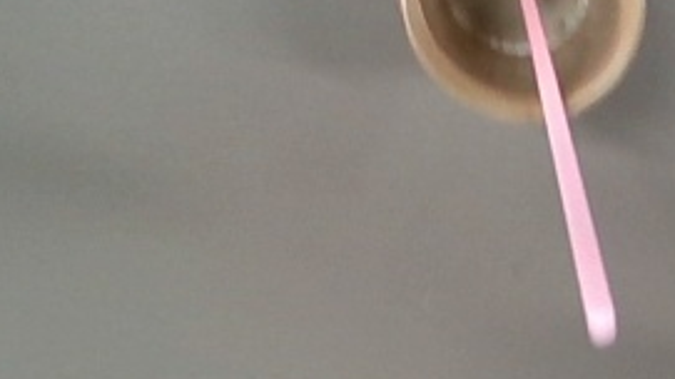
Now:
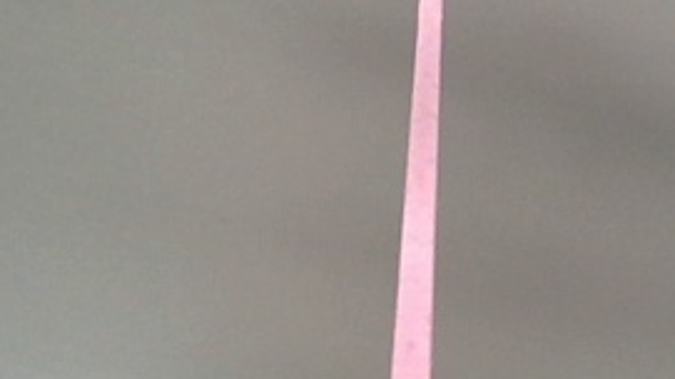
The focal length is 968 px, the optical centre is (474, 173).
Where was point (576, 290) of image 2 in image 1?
out of view
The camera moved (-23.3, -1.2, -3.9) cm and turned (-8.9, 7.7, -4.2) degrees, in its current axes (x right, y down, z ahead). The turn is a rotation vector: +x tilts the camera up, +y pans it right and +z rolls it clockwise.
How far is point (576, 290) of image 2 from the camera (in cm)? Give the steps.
Match in image 1: out of view, so can't triangulate
Depth ≈ 53.9 cm
